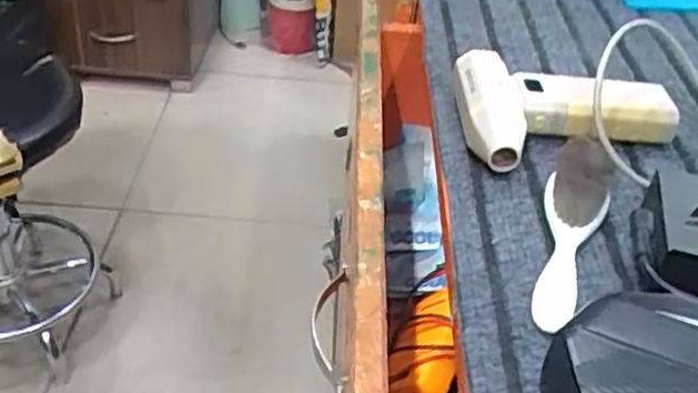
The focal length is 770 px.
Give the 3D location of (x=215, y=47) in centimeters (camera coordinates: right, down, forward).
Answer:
(-38.3, -43.0, 221.0)

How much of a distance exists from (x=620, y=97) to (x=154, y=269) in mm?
1189

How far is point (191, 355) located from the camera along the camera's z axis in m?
1.357

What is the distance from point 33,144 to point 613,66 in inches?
30.42

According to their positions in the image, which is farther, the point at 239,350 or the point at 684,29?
the point at 239,350

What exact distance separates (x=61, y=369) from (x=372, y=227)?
986mm

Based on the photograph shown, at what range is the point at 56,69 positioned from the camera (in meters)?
1.189

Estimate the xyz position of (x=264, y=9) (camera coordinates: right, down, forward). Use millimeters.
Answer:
(-237, -525, 2155)

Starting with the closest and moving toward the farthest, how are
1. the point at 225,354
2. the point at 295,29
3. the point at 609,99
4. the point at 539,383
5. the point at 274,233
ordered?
1. the point at 539,383
2. the point at 609,99
3. the point at 225,354
4. the point at 274,233
5. the point at 295,29

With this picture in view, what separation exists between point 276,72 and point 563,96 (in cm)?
171.5

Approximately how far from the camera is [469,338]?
379mm

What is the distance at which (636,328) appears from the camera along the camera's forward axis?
0.324 meters

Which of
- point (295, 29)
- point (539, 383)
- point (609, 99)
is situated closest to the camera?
point (539, 383)

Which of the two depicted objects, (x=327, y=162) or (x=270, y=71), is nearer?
(x=327, y=162)

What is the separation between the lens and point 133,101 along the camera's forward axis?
1979 mm

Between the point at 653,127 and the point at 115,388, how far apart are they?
1068mm

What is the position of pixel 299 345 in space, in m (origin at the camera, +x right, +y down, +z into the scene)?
(-0.086, 0.256, 1.329)

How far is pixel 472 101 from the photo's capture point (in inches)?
19.37

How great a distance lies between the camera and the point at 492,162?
1.552ft

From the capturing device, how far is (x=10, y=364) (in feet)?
4.204

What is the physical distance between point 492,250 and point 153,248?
125.7cm

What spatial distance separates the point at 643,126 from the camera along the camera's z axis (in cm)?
50.6
